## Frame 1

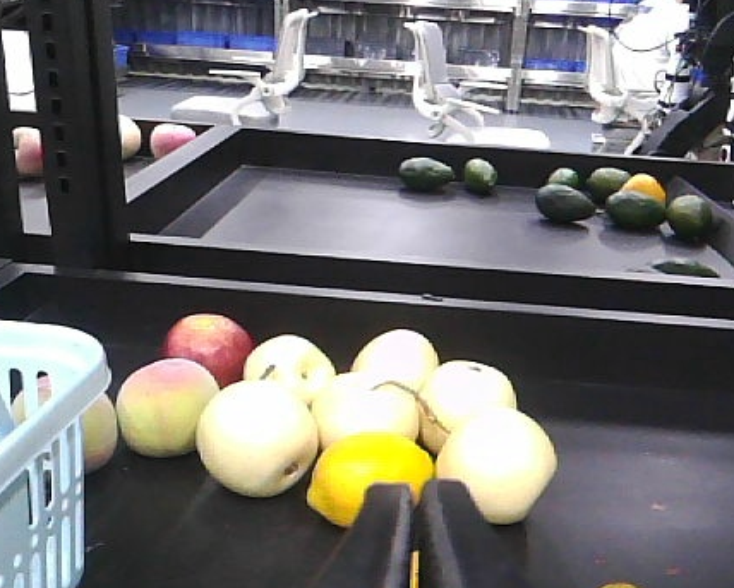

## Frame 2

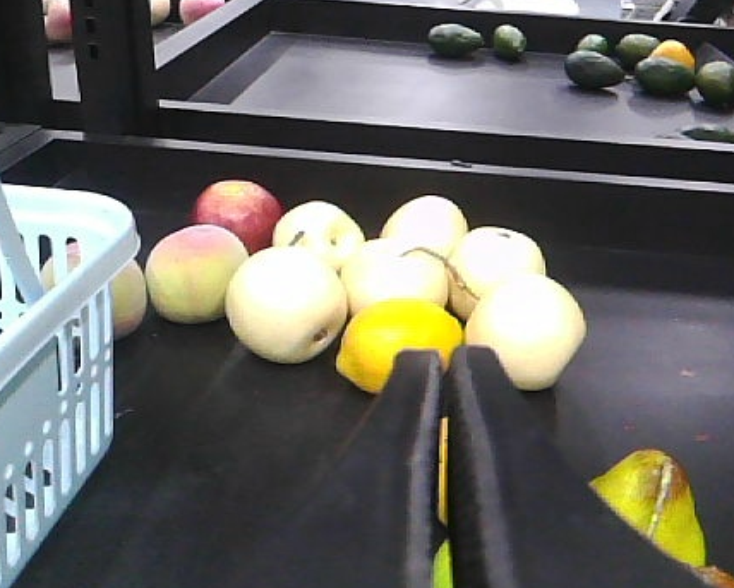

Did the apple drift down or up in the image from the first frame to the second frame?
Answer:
Up
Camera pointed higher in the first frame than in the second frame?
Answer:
Yes
